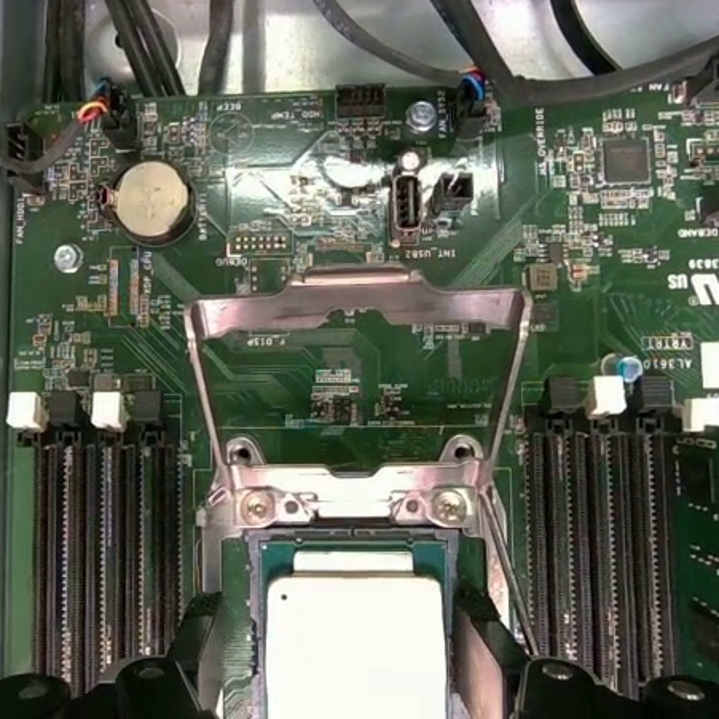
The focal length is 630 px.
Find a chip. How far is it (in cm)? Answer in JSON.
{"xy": [627, 157], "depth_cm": 16.0}
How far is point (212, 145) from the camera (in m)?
0.169
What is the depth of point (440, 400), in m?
0.160
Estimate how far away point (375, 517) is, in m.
0.153
